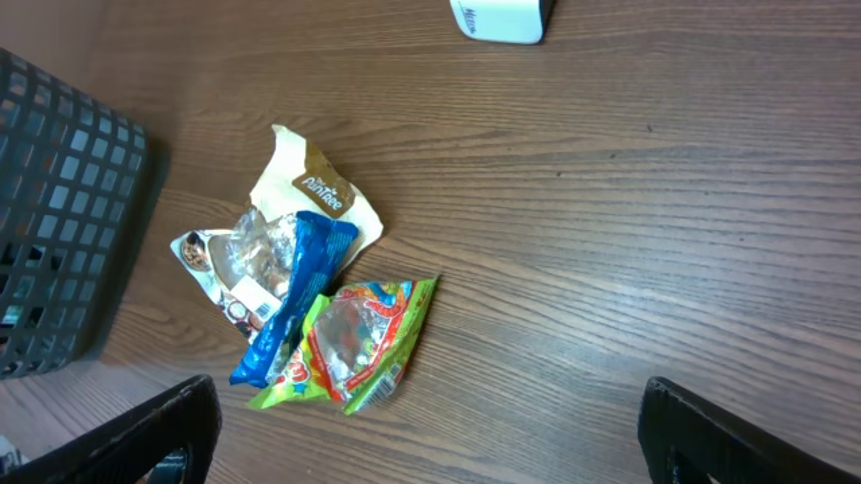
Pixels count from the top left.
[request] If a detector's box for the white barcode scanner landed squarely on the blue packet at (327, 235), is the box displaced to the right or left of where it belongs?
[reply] left
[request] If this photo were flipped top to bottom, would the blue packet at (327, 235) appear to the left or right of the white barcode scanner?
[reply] left
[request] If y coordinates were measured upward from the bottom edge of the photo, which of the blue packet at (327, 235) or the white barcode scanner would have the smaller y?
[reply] the blue packet
